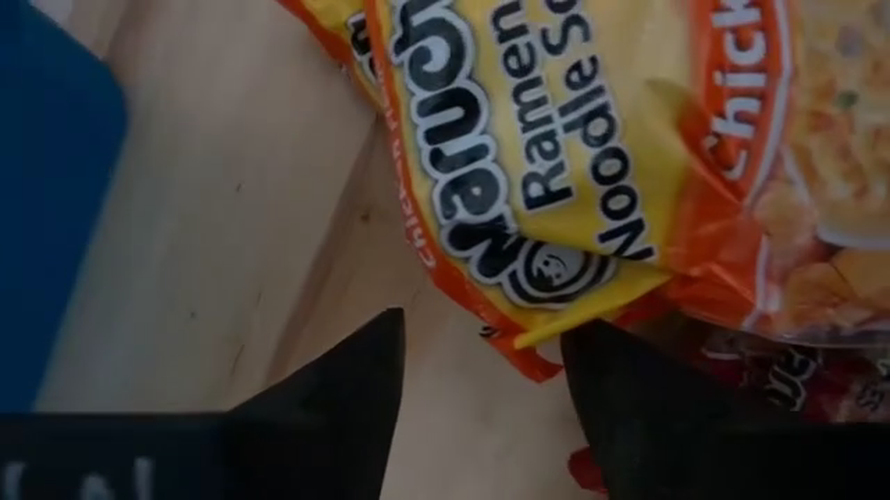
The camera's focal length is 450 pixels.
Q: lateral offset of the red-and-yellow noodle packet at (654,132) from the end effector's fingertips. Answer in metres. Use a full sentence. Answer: In the left-right direction, the red-and-yellow noodle packet at (654,132) is displaced from the claw by 0.020 metres right.
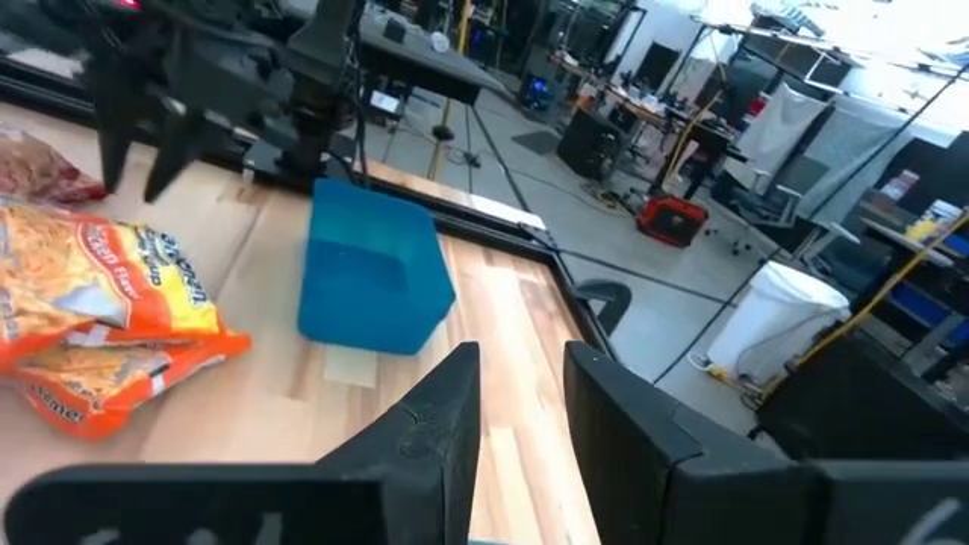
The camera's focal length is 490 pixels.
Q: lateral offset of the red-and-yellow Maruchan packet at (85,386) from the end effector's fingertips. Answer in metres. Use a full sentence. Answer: In the left-right direction, the red-and-yellow Maruchan packet at (85,386) is displaced from the claw by 0.227 metres left.
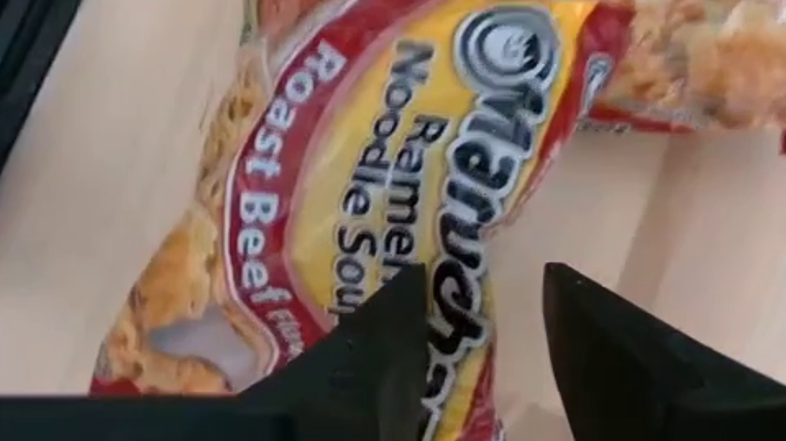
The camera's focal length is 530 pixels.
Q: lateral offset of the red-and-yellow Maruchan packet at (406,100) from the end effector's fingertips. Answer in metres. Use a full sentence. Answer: In the left-right direction, the red-and-yellow Maruchan packet at (406,100) is displaced from the claw by 0.017 metres left.
